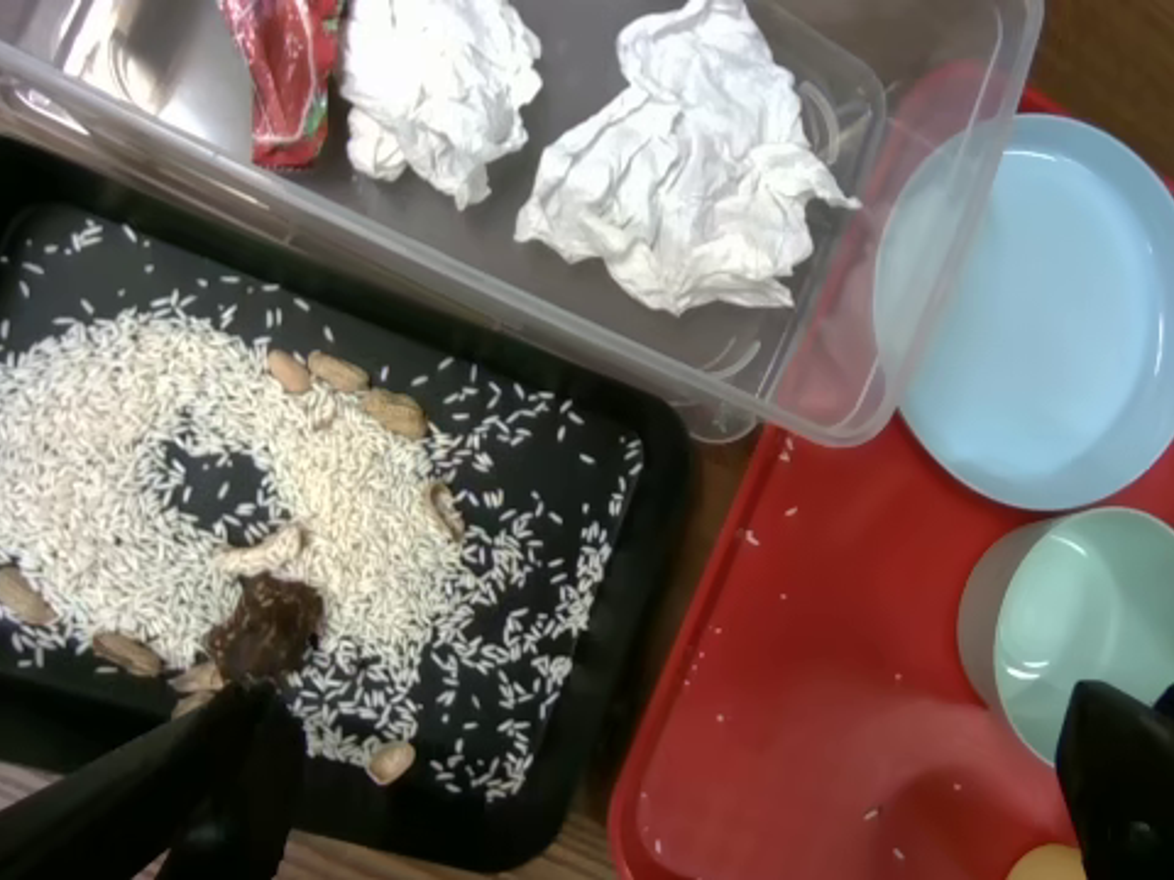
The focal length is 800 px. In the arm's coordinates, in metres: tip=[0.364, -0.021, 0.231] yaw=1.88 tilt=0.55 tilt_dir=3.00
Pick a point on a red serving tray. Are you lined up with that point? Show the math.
Red serving tray: pixel (823, 759)
Going straight down, the gripper lands at: (526, 538)
Error right in the picture ≈ 0.135 m
Error up in the picture ≈ -0.102 m
Picture right, in the arm's axes = (cos(yaw), sin(yaw)) = (cos(1.88), sin(1.88)) = (-0.304, 0.953)
Picture up, in the arm's axes = (-sin(yaw), cos(yaw)) = (-0.953, -0.304)
Move = error right · picture right + error up · picture up = 0.135 · (-0.304, 0.953) + (-0.102) · (-0.953, -0.304) = (0.056, 0.160) m
Goal = tip + move = (0.364, -0.021) + (0.056, 0.160) = (0.420, 0.139) m
Distance to move = √(0.056² + 0.160²) = 0.170 m
Lined up (within 0.02 m)? 0.170 ≥ 0.02, so no
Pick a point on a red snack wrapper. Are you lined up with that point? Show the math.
Red snack wrapper: pixel (280, 64)
Going straight down, the gripper lands at: (526, 538)
Error right in the picture ≈ -0.096 m
Error up in the picture ≈ 0.178 m
Picture right, in the arm's axes = (cos(yaw), sin(yaw)) = (cos(1.88), sin(1.88)) = (-0.304, 0.953)
Picture up, in the arm's axes = (-sin(yaw), cos(yaw)) = (-0.953, -0.304)
Move = error right · picture right + error up · picture up = -0.096 · (-0.304, 0.953) + 0.178 · (-0.953, -0.304) = (-0.140, -0.146) m
Goal = tip + move = (0.364, -0.021) + (-0.140, -0.146) = (0.224, -0.167) m
Distance to move = √((-0.140)² + (-0.146)²) = 0.202 m
Lined up (within 0.02 m)? 0.202 ≥ 0.02, so no
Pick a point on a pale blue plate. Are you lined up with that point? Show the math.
Pale blue plate: pixel (1052, 392)
Going straight down, the gripper lands at: (526, 538)
Error right in the picture ≈ 0.254 m
Error up in the picture ≈ 0.070 m
Picture right, in the arm's axes = (cos(yaw), sin(yaw)) = (cos(1.88), sin(1.88)) = (-0.304, 0.953)
Picture up, in the arm's axes = (-sin(yaw), cos(yaw)) = (-0.953, -0.304)
Move = error right · picture right + error up · picture up = 0.254 · (-0.304, 0.953) + 0.070 · (-0.953, -0.304) = (-0.144, 0.221) m
Goal = tip + move = (0.364, -0.021) + (-0.144, 0.221) = (0.220, 0.200) m
Distance to move = √((-0.144)² + 0.221²) = 0.264 m
Lined up (within 0.02 m)? 0.264 ≥ 0.02, so no
